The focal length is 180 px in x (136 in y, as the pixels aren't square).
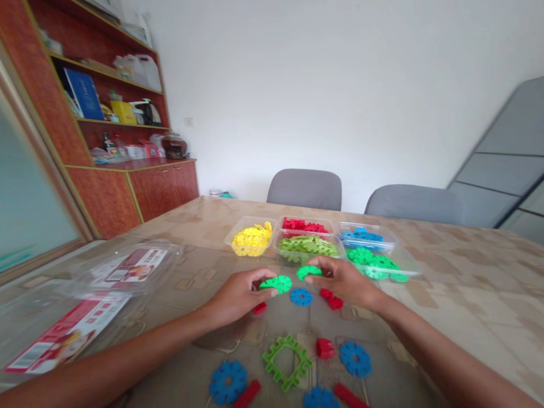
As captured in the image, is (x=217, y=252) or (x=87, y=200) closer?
(x=217, y=252)

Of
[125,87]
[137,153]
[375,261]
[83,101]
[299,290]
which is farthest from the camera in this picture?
[137,153]

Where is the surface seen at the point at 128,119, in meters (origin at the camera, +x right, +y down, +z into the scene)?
(-1.037, -0.810, 1.349)

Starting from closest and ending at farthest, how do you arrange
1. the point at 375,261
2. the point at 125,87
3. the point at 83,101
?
the point at 375,261 < the point at 83,101 < the point at 125,87

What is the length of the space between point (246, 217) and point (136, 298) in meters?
0.31

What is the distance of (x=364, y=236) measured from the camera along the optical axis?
1.704 ft

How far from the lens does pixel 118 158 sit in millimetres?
1418

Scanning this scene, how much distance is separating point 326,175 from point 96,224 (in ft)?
5.75

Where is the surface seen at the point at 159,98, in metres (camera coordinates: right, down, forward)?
(-0.926, -1.163, 1.522)

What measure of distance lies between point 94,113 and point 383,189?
5.636 feet

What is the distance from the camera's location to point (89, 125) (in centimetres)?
130.3

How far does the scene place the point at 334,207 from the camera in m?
0.96

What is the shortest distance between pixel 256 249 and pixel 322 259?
7.10 inches

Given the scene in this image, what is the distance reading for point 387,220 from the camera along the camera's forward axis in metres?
0.69

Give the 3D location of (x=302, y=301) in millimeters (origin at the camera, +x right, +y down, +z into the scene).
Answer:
(56, 232, 321)

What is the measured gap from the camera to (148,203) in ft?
4.51

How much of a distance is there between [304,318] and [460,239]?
646 mm

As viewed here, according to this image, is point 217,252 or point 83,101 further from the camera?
point 83,101

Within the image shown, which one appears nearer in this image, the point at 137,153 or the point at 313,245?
the point at 313,245

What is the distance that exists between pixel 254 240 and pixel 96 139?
1.70 meters

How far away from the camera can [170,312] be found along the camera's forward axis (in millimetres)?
302

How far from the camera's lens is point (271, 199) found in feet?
3.31

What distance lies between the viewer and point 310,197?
3.190ft
